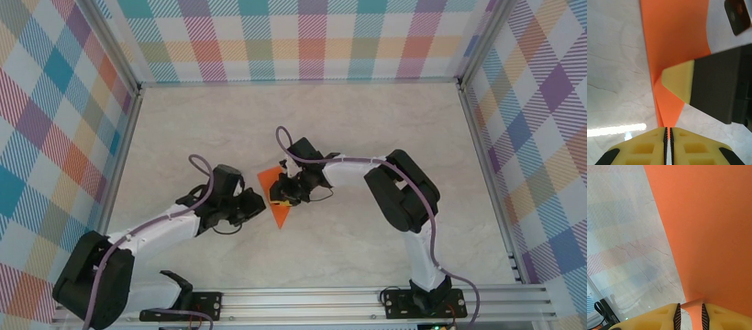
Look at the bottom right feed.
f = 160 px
<question>Before grasping the paper at pixel x=742, y=228, does the gripper need to go left?</question>
<answer>No.</answer>
<question>Would you say the end effector should go up or down, in its camera view, to point directly at the paper at pixel x=742, y=228?</question>
<answer>Up.</answer>
